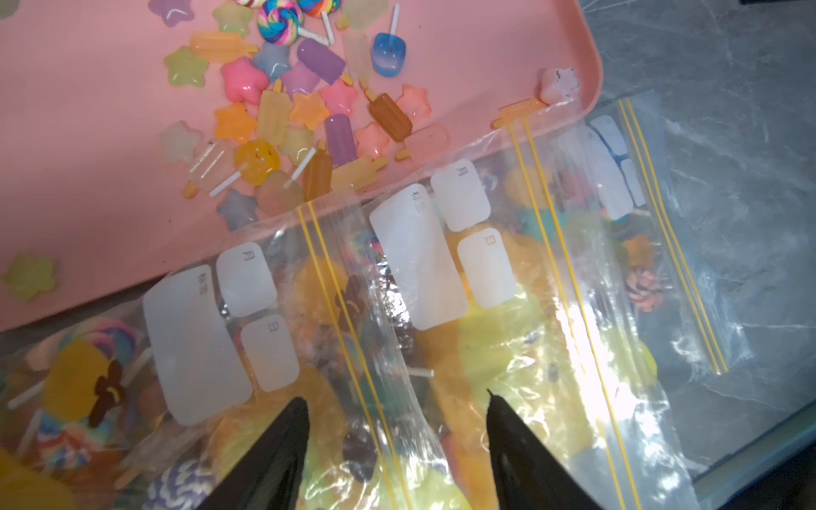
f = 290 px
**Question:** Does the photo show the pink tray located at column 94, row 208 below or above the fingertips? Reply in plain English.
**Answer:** The pink tray located at column 94, row 208 appears above the fingertips in the photo.

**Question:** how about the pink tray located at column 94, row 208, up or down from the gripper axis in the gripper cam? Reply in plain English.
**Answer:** The gripper should go up.

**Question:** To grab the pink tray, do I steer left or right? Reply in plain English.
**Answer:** Hmm, left.

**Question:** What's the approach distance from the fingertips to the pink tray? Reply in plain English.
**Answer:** About 0.079 meters, forward only.

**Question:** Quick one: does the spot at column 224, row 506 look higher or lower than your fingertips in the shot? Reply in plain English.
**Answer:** In the shot, the spot at column 224, row 506 appears lower than the fingertips.

